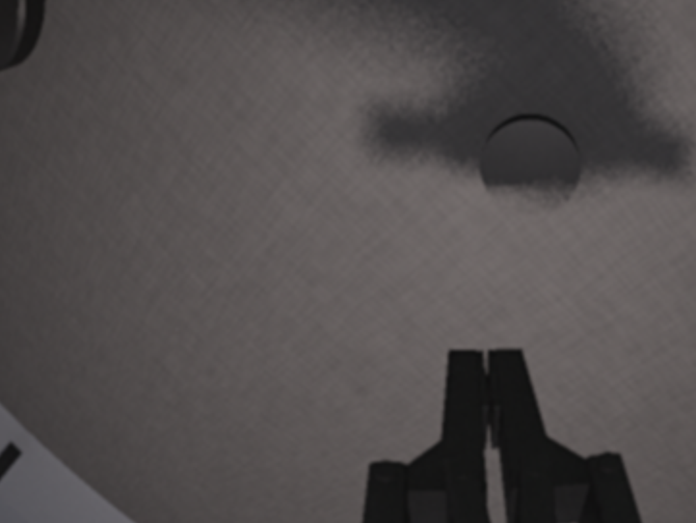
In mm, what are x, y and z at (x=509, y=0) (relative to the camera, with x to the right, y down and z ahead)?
(64, -111, 203)

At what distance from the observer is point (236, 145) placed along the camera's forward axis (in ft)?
0.919

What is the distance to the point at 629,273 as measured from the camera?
0.241 meters

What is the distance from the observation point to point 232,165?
28.7cm

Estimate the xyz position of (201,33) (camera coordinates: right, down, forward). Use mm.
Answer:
(-79, -115, 256)

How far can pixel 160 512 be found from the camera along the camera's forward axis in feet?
1.739

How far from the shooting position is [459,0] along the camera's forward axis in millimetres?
210

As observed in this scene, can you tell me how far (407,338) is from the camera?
0.304 metres

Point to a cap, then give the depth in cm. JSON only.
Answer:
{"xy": [531, 165], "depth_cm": 22.1}

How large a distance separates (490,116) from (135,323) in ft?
0.941

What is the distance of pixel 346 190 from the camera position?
0.272 m

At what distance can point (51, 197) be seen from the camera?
349mm

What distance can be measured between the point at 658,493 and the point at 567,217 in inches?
8.75
